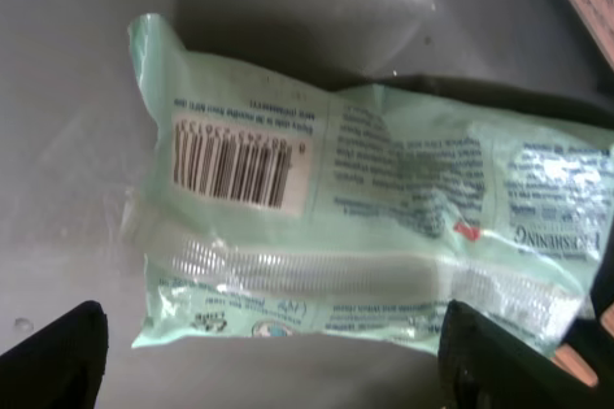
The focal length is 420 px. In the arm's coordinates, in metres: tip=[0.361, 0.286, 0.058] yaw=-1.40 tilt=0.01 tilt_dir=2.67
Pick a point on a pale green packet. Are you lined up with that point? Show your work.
Pale green packet: at (352, 207)
Where the gripper would land: (262, 320)
Gap right in the image ~ 0.018 m
Gap up in the image ~ 0.028 m
Image right, in the arm's axes = (cos(yaw), sin(yaw)) = (cos(-1.40), sin(-1.40)) = (0.170, -0.985)
Image up, in the arm's axes = (-sin(yaw), cos(yaw)) = (0.985, 0.170)
Move = gap right * image right + gap up * image up = 0.018 * (0.170, -0.985) + 0.028 * (0.985, 0.170) = (0.031, -0.013) m
Target = tip + move = (0.361, 0.286) + (0.031, -0.013) = (0.392, 0.273) m
Distance to move = sqrt(0.031**2 + (-0.013)**2) = 0.034 m
Lined up (within 0.02 m)? 0.034 >= 0.02, so no
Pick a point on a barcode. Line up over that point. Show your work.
Barcode: at (240, 164)
Where the gripper would land: (262, 320)
Gap right in the image ~ -0.005 m
Gap up in the image ~ 0.037 m
Image right, in the arm's axes = (cos(yaw), sin(yaw)) = (cos(-1.40), sin(-1.40)) = (0.170, -0.985)
Image up, in the arm's axes = (-sin(yaw), cos(yaw)) = (0.985, 0.170)
Move = gap right * image right + gap up * image up = -0.005 * (0.170, -0.985) + 0.037 * (0.985, 0.170) = (0.036, 0.011) m
Target = tip + move = (0.361, 0.286) + (0.036, 0.011) = (0.397, 0.297) m
Distance to move = sqrt(0.036**2 + 0.011**2) = 0.038 m
Lined up before moving (within 0.02 m)? 0.038 >= 0.02, so no
